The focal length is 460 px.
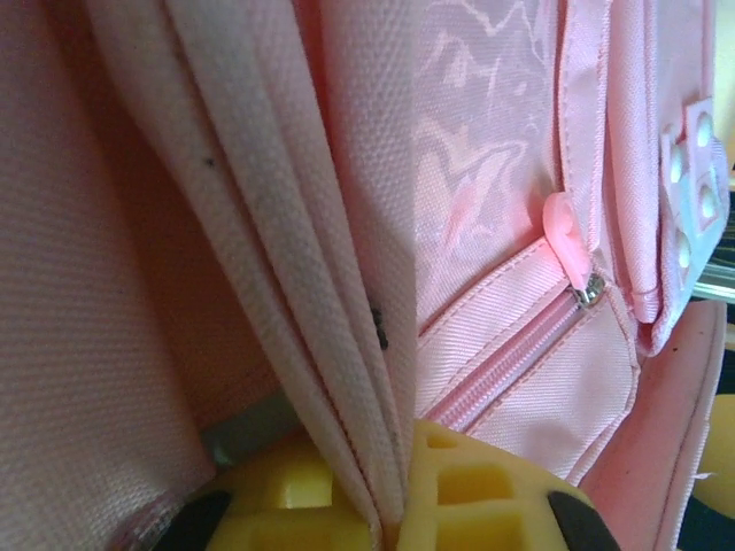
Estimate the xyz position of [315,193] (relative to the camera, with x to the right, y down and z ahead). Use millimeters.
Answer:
(-6, -11, 57)

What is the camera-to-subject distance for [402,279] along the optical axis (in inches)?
2.77

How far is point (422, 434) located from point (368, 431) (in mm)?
23

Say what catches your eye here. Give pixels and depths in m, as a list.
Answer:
- doubled fabric (333, 299): 0.059 m

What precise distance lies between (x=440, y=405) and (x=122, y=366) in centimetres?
7.9

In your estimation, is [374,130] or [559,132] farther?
[559,132]

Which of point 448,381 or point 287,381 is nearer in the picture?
point 287,381

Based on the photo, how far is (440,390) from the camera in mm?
115

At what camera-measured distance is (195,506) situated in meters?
0.06

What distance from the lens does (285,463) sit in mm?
72

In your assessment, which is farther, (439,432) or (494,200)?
(494,200)

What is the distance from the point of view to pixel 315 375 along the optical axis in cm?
6.1

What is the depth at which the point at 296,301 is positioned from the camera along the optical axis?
57 millimetres

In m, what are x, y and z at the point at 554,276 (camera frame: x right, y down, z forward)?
(0.059, -0.001, 0.141)

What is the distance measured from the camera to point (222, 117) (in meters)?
0.05

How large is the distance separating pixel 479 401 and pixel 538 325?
0.03m

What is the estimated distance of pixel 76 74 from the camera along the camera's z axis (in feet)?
0.18
